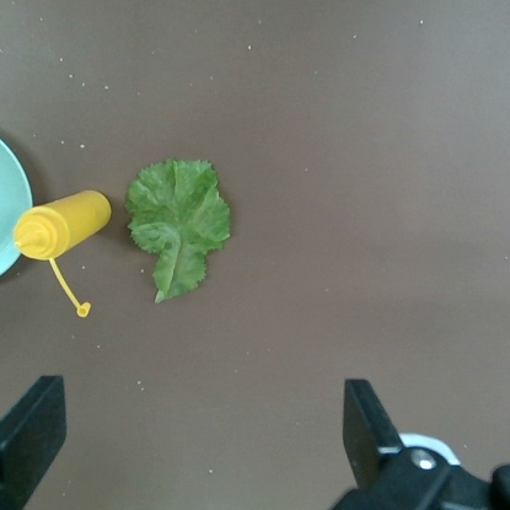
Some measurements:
Q: how far left or right do the fingers have to go to be in line with the green lettuce leaf
Report lengths in cm. Round it.
A: left 5 centimeters
Q: Looking down from my wrist, is the yellow mustard bottle off to my left? (Y/N)
A: Y
Q: If the hand keeps moving straight where it points, how far until the fingertips are level with the green lettuce leaf, in cm? Round it.
A: roughly 38 centimeters
